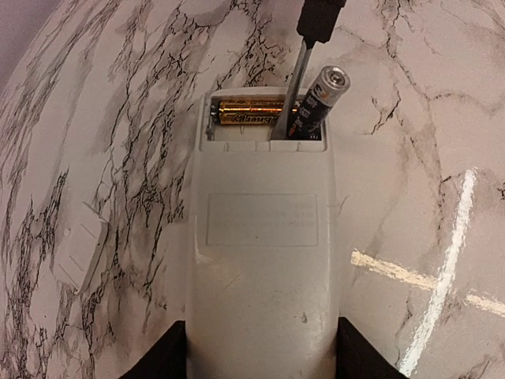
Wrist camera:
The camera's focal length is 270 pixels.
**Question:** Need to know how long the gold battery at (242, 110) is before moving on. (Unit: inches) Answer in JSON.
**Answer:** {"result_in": 1.1}

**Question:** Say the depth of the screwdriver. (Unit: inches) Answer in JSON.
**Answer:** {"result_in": 2.8}

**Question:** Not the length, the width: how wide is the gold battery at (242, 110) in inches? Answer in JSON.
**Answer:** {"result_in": 0.4}

